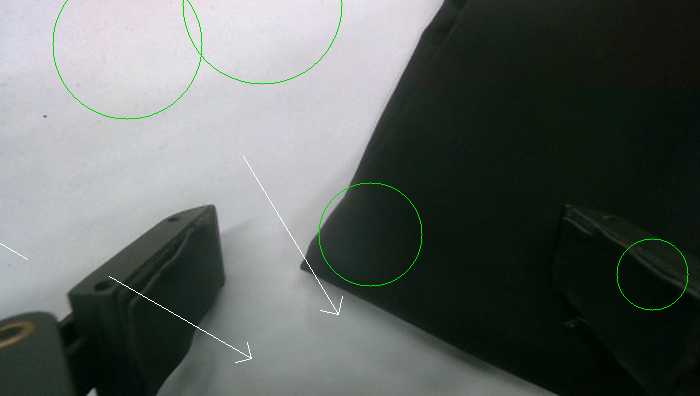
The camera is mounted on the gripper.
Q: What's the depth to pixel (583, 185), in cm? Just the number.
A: 10.0
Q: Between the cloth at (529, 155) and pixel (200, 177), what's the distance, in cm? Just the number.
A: 9.7
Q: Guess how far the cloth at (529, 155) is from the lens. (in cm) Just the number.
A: 10.3
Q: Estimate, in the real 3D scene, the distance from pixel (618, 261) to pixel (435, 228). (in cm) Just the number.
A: 3.9
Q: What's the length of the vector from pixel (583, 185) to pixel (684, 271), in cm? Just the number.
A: 4.3
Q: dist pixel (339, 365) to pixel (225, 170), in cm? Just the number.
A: 6.5
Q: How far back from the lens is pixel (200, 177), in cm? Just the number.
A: 10.8
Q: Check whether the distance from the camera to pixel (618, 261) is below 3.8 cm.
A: No.
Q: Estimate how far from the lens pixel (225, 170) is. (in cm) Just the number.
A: 10.9
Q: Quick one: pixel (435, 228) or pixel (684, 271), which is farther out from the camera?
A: pixel (435, 228)
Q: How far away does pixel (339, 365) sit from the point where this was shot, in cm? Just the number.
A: 8.9
